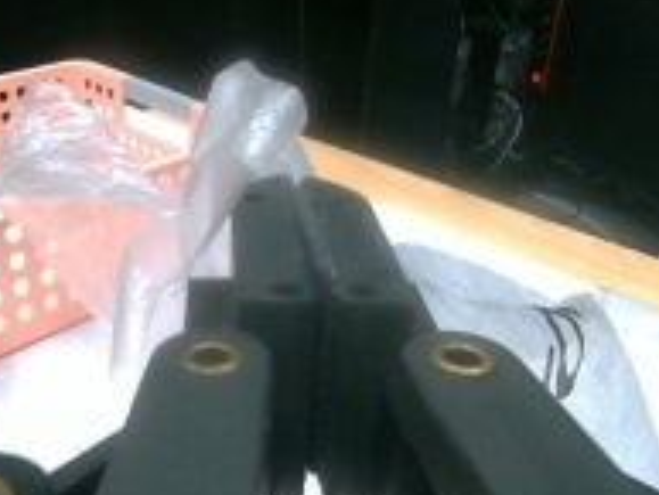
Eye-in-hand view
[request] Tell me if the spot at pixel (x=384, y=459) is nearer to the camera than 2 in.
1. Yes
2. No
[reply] 2
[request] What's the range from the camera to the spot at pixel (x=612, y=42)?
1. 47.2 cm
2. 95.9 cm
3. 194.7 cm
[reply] 3
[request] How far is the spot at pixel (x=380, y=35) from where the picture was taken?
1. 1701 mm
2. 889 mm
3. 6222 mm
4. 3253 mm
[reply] 1
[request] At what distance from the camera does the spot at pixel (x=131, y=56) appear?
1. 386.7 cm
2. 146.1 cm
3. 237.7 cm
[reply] 2
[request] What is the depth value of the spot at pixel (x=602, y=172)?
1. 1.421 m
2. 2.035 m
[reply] 2
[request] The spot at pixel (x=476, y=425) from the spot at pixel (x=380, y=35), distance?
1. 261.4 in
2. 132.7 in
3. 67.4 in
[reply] 3
